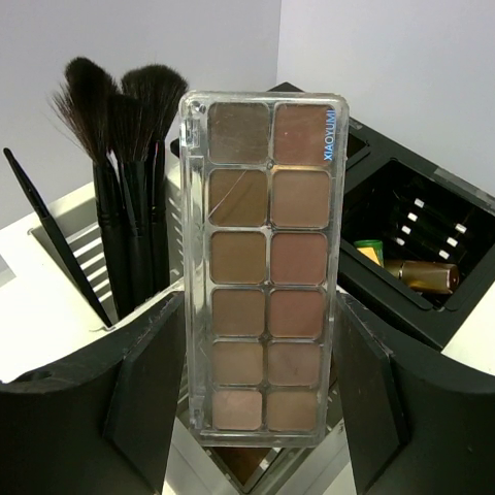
Query: In this image, how far are the gripper's fingertips from the white box at column 36, row 242? Use mm.
Result: 121 mm
Query: I need to know whether the small gold bottle at column 426, row 274 is less than 60 mm from the hand's fingertips.
Result: nope
Query: In order to align with the black box at column 489, row 211, should the arm translate left or right?
Result: right
Query: By how much should the gripper move forward to bring its tips level with the black box at column 489, row 211? Use mm.
Result: 78 mm
